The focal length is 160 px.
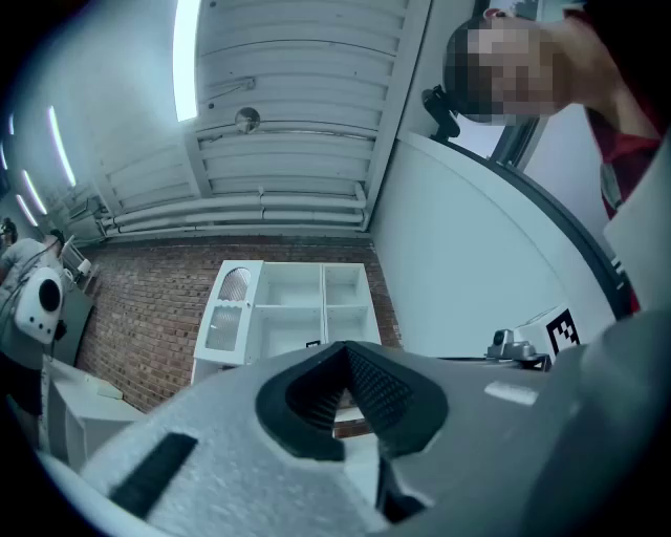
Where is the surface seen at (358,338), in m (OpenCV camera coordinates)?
(0.140, 0.491, 1.028)

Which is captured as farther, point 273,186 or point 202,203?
point 273,186

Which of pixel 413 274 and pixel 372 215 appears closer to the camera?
pixel 413 274

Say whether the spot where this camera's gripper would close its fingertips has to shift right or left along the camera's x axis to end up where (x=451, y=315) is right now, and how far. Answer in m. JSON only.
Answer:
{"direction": "right", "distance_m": 0.599}

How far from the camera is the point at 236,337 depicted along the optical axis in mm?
708

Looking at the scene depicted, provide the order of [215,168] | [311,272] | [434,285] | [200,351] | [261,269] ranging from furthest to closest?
[215,168]
[311,272]
[261,269]
[434,285]
[200,351]

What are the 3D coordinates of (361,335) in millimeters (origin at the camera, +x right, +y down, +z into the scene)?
(164, 477, 1046)

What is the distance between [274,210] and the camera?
1.462 m

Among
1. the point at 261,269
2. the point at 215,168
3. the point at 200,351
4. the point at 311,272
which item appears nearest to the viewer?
the point at 200,351

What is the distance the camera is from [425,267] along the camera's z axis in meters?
0.948

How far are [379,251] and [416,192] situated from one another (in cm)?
76.1

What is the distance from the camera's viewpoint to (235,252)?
1.422 meters

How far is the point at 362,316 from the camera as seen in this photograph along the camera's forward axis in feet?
3.433

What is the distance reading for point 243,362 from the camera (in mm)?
629

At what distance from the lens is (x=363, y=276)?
1.082 metres

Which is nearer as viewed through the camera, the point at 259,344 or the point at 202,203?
the point at 259,344

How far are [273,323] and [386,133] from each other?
172.7 cm

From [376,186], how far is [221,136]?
1.607m

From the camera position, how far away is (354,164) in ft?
4.768

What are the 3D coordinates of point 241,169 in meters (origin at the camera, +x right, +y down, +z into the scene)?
(-0.995, -1.014, 1.341)

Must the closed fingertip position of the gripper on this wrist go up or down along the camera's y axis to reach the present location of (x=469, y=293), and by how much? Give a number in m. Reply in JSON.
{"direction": "down", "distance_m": 0.071}

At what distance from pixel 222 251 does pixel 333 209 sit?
1.236 meters

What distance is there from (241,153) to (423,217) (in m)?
1.726

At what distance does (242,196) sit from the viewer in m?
1.237

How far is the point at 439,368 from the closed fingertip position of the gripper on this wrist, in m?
0.064

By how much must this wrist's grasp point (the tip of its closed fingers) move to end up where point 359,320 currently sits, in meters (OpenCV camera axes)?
(0.147, 0.333, 0.990)

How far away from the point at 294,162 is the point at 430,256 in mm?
1487
